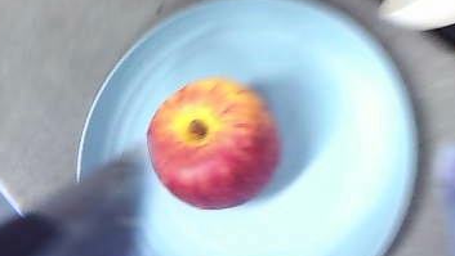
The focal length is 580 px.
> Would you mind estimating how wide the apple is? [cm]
around 6.7 cm
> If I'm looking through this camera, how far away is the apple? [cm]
around 30.4 cm
